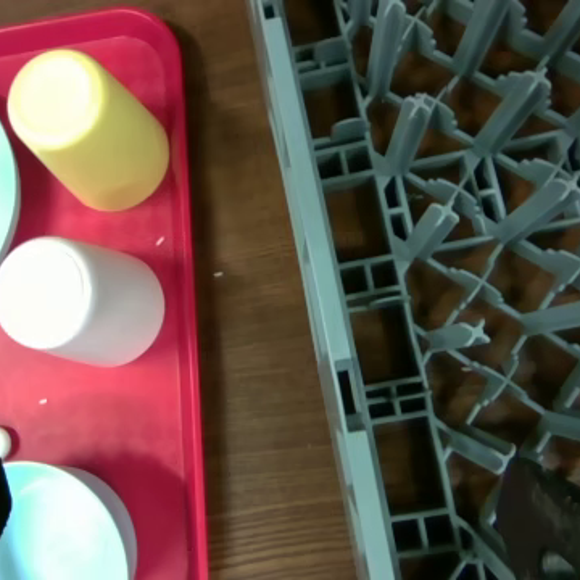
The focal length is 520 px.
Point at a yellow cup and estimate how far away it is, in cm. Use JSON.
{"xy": [82, 123], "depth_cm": 26.5}
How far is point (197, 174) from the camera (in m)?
0.344
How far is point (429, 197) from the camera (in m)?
0.309
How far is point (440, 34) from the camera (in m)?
0.323
